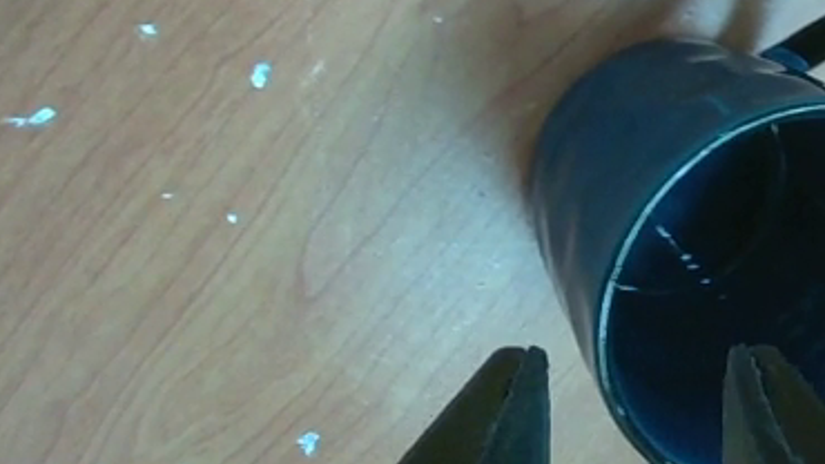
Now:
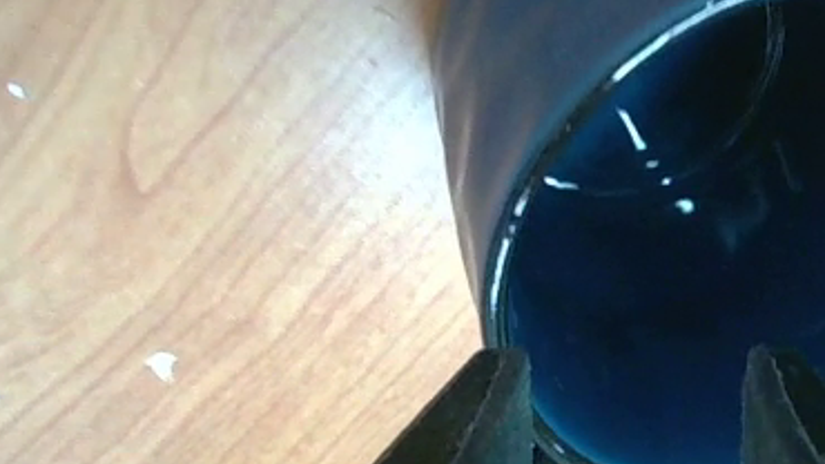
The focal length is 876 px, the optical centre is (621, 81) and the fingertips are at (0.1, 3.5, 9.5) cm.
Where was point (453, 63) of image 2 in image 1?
[556, 183]
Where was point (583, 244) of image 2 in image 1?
[641, 326]
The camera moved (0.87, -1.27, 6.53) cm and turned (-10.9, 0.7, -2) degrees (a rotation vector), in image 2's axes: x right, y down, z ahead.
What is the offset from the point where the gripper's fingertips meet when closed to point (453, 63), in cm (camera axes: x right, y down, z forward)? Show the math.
Same point in image 1: (556, 183)
Lens distortion: small
With the camera's turn undone = (556, 183) rotated by (10.9, -0.7, 2) degrees = (545, 13)
Disparity in x = 545 − 453 = 92 px
Pixels from centre = 545 − 621 = -76 px
Depth = (focal length × move right − pixels from centre × move ahead) ÷ disparity = (876 × 0.87 − (-76) × 6.53) ÷ 92 = (762.12 − (-496.28)) ÷ 92 = 1258.4 ÷ 92 = 13.7 cm
Right of the camera = (x − centre x) × depth ÷ focal length = (453 − 621) × 13.7 ÷ 876 = -2.6 cm
Down from the camera = (y − centre y) × depth ÷ focal length = (63 − 81) × 13.7 ÷ 876 = -0.3 cm
Offset = (right, down, depth) − fingertips = (-2.6, -0.3, 13.7) − (0.1, 3.5, 9.5) = (-2.7, -3.8, 4.2) cm
Between the fingers? no
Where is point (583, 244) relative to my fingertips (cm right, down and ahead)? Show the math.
Same point in image 1: (641, 326)
Lens distortion: small
With the camera's turn undone = (641, 326) rotated by (10.9, -0.7, 2) degrees = (624, 154)
Disparity in y = 154 − 244 = -90 px
Pixels from centre = 154 − 81 = 73 px
Depth = (focal length × move down − pixels from centre × move ahead) ÷ disparity = (876 × (-1.27) − 73 × 6.53) ÷ (-90) = (-1112.52 − 476.69) ÷ (-90) = -1589.21 ÷ (-90) = 17.7 cm
Right of the camera = (x − centre x) × depth ÷ focal length = (583 − 621) × 17.7 ÷ 876 = -0.8 cm
Down from the camera = (y − centre y) × depth ÷ focal length = (244 − 81) × 17.7 ÷ 876 = 3.3 cm
Offset = (right, down, depth) − fingertips = (-0.8, 3.3, 17.7) − (0.1, 3.5, 9.5) = (-0.9, -0.2, 8.2) cm
Between the fingers? no
